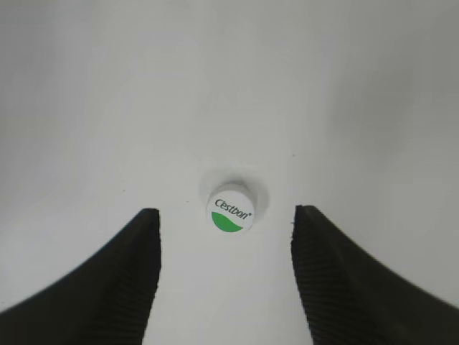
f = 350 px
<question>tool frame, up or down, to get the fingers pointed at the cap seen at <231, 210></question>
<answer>down</answer>
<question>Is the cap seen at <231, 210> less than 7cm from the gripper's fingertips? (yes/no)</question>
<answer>yes</answer>
